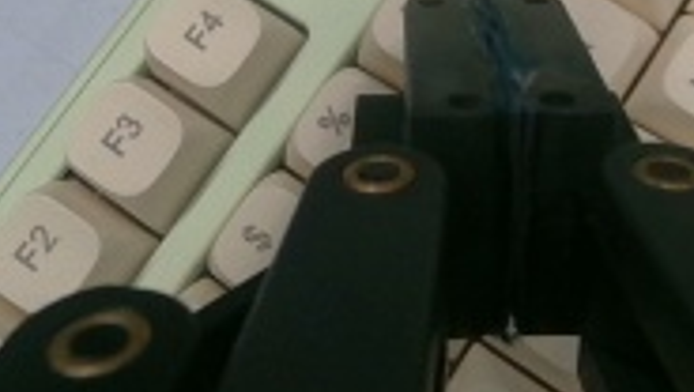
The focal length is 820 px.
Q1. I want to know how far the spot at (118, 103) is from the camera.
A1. approx. 12.0 cm

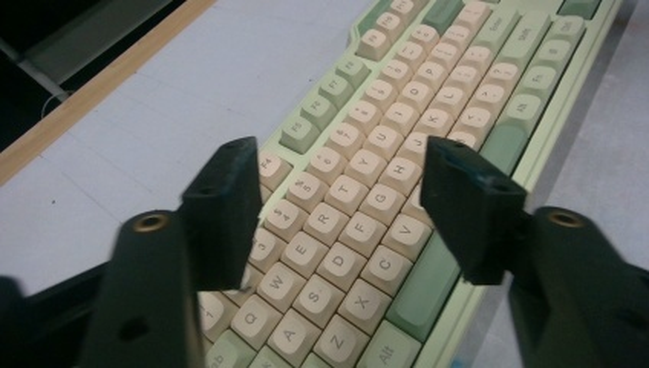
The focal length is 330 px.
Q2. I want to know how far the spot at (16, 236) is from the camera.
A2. approx. 25.8 cm

